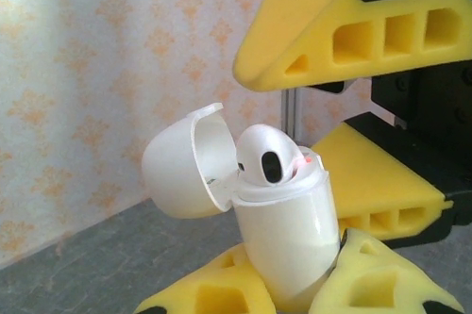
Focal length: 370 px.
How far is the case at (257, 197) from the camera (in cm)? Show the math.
Real span ≈ 4.3 cm
Opposite edges: (172, 125), (335, 263)
Span in pixels = √((335 - 172)² + (263 - 125)²) = 214 px
Depth = focal length × real span / span in pixels = 370 × 4.3 / 214 = 7.4 cm
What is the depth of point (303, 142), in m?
0.95
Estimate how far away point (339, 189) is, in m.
0.13
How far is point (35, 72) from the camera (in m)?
0.52
